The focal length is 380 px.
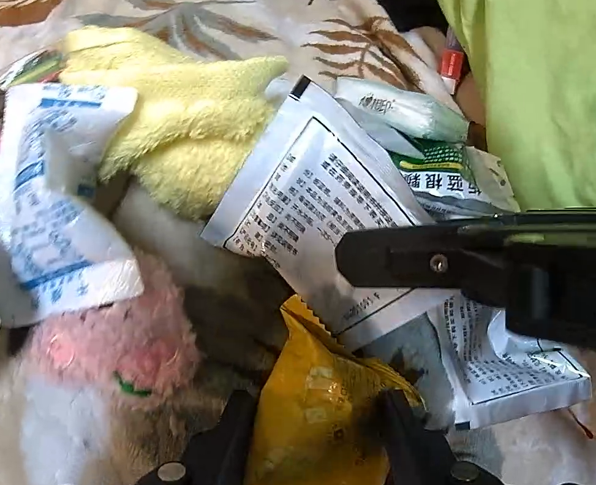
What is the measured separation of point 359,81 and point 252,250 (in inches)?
4.22

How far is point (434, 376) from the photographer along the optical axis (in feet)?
0.486

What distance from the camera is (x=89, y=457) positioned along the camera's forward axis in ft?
0.314

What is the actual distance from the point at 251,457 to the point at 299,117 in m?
0.105

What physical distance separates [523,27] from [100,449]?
1.059 feet

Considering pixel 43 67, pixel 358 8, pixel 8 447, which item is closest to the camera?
pixel 8 447

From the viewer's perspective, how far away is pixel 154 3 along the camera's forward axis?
248 mm

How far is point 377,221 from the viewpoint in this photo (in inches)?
4.79

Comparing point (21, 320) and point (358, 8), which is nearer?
point (21, 320)

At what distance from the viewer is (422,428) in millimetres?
86

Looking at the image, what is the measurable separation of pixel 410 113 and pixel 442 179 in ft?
0.118

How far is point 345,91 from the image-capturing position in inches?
7.04

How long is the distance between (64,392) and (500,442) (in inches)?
7.26

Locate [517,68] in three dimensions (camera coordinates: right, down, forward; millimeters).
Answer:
(144, -125, 207)

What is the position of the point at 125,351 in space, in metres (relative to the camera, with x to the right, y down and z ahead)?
(-0.051, 0.030, 0.100)

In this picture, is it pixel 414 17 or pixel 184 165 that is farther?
pixel 414 17

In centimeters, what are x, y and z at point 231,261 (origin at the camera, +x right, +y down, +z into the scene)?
(-2.7, 0.7, 15.2)

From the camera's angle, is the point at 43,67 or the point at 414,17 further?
the point at 414,17

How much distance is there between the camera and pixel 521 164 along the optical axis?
217 millimetres

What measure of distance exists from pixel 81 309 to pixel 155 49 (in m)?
0.085

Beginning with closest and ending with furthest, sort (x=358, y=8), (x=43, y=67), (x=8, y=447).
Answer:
(x=8, y=447)
(x=43, y=67)
(x=358, y=8)

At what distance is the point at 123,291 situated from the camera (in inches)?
4.04

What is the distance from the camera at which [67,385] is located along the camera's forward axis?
106 millimetres
